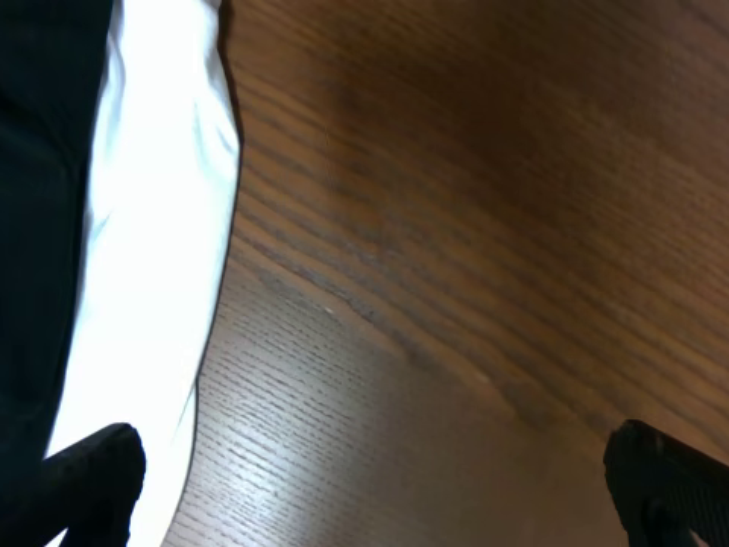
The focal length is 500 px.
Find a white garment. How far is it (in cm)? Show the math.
Location: (166, 139)
Endpoints: (86, 261), (218, 281)
Apparent size = √((218 − 86)² + (281 − 261)²) = 134 px
True size ≈ 5.7 cm
Depth = focal length × true size ÷ apparent size = 500 × 5.7 ÷ 134 = 21.3 cm
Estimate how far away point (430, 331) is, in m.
0.232
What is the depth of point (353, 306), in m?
0.230
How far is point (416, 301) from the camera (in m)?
0.231
